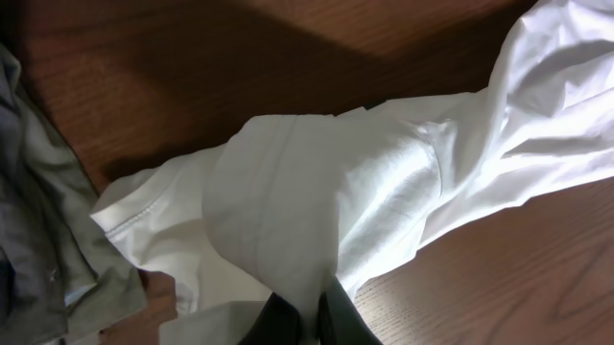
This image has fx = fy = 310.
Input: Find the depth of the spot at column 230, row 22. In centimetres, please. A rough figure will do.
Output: 24 cm
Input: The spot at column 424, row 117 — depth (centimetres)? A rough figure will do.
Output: 24 cm
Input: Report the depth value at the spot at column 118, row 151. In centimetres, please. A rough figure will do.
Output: 23 cm
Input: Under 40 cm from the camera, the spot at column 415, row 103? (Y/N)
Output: Y
